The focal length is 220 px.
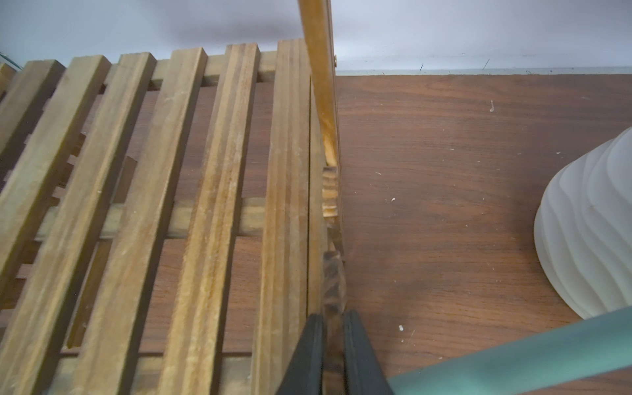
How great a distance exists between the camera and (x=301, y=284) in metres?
0.094

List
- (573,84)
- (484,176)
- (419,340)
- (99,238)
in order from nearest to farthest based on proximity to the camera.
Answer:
(99,238), (419,340), (484,176), (573,84)

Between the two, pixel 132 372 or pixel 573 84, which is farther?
pixel 573 84

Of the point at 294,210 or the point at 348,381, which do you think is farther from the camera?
the point at 294,210

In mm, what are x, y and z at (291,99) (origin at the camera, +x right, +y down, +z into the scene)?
(-19, -56, 134)

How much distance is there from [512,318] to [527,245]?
0.253 feet

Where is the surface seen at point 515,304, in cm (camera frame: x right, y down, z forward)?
(19.6, 10.1, 22.5)

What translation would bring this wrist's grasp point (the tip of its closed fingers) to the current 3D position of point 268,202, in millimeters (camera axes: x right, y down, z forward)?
(-28, -49, 18)

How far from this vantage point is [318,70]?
0.067 meters

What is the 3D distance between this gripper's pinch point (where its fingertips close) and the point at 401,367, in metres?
0.177

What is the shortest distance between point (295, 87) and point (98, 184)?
0.397 feet

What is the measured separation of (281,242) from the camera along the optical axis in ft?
0.341

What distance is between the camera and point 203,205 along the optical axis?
0.109 m

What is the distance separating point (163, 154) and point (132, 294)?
0.066 metres

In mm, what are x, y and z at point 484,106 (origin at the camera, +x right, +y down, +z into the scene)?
(225, -120, 309)

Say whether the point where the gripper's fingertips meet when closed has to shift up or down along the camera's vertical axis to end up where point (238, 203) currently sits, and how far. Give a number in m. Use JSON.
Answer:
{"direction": "up", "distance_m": 0.048}

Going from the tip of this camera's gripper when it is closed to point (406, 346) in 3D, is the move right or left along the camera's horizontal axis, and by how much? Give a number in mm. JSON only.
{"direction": "right", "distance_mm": 83}

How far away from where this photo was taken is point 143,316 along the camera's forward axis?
0.098m

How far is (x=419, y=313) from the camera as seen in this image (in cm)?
23.1

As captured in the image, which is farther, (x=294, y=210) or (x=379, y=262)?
(x=379, y=262)

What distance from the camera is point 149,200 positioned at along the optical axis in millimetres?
113

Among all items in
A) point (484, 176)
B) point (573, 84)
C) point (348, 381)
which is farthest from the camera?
point (573, 84)

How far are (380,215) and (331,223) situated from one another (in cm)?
18.4

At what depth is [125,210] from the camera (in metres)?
0.113

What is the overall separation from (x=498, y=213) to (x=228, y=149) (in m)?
0.292

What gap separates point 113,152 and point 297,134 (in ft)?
0.348

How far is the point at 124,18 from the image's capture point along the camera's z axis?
1.004ft
